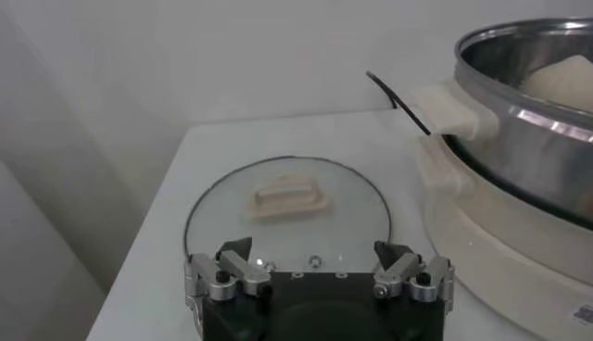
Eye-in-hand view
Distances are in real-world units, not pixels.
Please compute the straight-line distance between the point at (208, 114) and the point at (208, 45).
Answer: About 138 mm.
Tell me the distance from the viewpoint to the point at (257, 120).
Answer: About 646 mm.
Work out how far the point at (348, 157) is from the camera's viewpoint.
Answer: About 526 mm.
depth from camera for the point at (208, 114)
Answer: About 639 mm.
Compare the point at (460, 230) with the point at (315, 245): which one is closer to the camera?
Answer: The point at (460, 230).
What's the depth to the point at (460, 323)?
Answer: About 300 mm.
